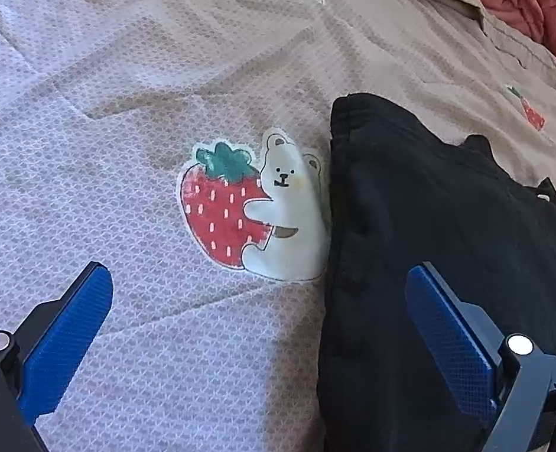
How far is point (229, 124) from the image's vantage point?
8.17 inches

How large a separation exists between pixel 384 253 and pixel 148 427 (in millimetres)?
139

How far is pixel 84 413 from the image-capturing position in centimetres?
12.4

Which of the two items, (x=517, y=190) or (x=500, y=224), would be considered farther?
(x=517, y=190)

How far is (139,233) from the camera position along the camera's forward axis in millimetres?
168

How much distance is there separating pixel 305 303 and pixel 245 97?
0.423 feet

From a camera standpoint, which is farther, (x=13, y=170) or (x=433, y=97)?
(x=433, y=97)

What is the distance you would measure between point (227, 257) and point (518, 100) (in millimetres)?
398

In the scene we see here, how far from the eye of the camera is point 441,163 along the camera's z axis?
21.7cm

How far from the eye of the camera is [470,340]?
3.00 inches

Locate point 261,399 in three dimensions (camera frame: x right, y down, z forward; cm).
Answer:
(-0.6, 8.1, 15.6)

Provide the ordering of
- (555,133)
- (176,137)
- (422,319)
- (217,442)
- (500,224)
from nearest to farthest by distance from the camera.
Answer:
1. (422,319)
2. (217,442)
3. (176,137)
4. (500,224)
5. (555,133)

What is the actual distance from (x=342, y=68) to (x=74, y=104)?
196mm

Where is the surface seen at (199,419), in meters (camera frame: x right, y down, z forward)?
(-0.032, 0.086, 0.142)

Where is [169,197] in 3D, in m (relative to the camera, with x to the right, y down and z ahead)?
(-0.055, -0.014, 0.181)

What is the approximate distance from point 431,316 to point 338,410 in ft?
0.243

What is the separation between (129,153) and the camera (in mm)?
179

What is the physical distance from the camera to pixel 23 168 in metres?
0.151

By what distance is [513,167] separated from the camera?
307 millimetres

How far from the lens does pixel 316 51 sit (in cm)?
25.6

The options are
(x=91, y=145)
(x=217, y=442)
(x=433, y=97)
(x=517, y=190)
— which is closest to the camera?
(x=217, y=442)

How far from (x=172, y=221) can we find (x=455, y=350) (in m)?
0.141
